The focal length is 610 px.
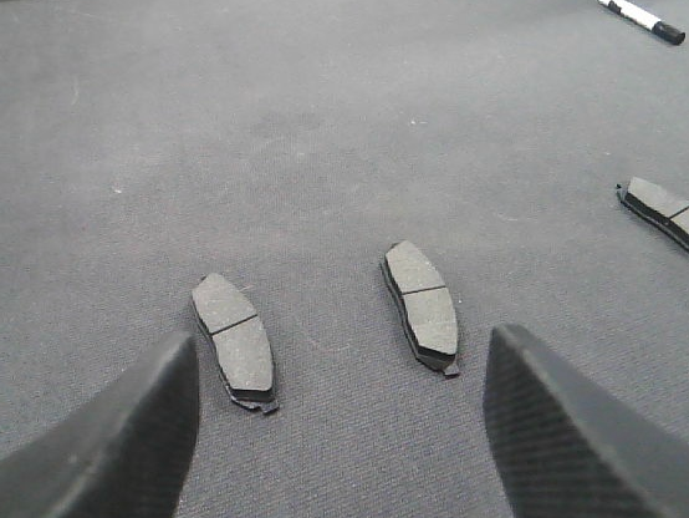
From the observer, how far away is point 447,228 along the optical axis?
48.7 centimetres

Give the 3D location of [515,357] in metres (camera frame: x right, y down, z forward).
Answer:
(0.028, 0.016, 0.104)

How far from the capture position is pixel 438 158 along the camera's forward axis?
550 millimetres

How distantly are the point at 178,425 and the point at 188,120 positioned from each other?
52.3cm

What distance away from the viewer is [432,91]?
63.6cm

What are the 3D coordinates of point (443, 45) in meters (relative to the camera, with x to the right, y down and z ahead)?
(0.117, -0.252, 0.711)

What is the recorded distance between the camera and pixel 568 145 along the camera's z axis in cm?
57.1

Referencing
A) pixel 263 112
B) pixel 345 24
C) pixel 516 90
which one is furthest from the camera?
pixel 345 24

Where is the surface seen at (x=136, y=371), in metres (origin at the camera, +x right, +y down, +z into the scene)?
(-0.032, 0.017, 0.098)

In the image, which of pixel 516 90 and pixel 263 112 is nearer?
pixel 263 112

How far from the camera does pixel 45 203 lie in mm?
498

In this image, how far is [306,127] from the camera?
1.910 ft

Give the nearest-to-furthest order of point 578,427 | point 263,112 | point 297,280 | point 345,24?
point 578,427
point 297,280
point 263,112
point 345,24

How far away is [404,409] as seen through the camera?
376 millimetres

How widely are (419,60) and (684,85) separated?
28.4 centimetres

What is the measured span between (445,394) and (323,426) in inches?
3.05

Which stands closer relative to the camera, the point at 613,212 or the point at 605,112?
the point at 613,212

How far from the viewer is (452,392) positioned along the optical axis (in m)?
0.384

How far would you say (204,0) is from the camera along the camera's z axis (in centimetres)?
78.9

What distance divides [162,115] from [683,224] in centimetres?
46.9

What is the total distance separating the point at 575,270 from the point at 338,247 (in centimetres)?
17.7

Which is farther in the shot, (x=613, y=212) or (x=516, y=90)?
(x=516, y=90)

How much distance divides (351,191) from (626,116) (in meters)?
0.302
